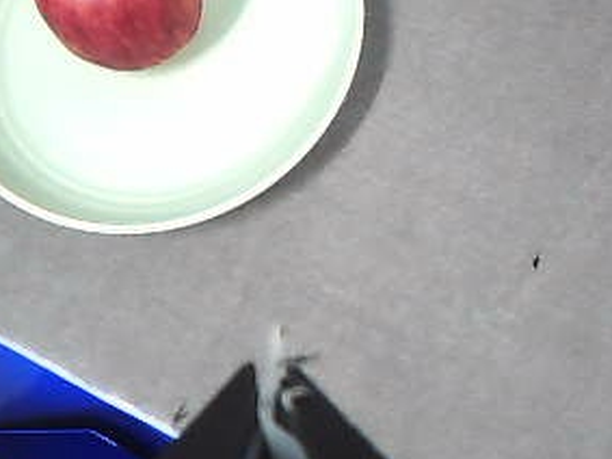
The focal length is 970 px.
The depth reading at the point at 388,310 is forty-one centimetres.
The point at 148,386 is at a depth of forty-one centimetres.
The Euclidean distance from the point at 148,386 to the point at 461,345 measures thirteen centimetres.
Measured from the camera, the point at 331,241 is forty-two centimetres away.
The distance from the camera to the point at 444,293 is forty-one centimetres.
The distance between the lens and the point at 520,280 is forty-one centimetres.
